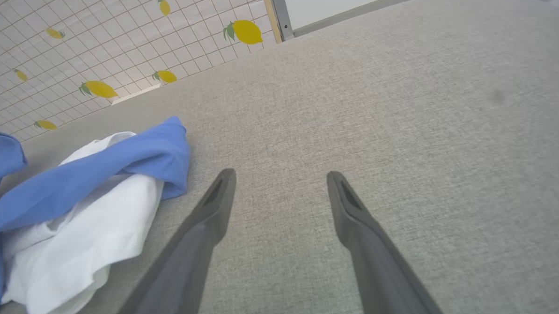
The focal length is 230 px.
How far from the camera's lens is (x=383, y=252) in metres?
0.068

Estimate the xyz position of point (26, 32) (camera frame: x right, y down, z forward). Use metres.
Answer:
(-0.739, -0.366, 0.612)

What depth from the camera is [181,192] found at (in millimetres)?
184

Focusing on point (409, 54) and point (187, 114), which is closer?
point (409, 54)

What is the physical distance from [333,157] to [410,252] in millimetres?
75

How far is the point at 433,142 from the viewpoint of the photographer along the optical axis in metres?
0.159

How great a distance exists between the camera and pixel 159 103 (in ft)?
0.973

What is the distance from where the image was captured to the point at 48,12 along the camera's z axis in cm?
58.7

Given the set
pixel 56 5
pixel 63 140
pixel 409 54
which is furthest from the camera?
pixel 56 5

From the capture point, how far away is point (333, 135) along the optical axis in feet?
0.600

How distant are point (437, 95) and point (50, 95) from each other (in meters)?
1.127

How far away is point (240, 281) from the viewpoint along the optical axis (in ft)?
0.449

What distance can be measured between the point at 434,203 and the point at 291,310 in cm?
10.2

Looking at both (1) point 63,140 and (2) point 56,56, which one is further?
(2) point 56,56

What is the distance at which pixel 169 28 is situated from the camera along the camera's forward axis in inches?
26.34

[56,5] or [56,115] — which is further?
[56,115]

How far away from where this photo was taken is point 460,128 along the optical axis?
0.161m

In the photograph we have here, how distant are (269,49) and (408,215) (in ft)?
0.871

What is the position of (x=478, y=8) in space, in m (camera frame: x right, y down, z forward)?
(0.224, -0.167, 0.251)

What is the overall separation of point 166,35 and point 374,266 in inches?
32.38

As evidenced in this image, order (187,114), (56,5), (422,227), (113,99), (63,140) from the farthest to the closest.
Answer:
(113,99), (56,5), (63,140), (187,114), (422,227)

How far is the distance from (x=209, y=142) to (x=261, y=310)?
5.64 inches

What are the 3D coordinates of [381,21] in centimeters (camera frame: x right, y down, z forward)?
(12.4, -16.4, 27.8)
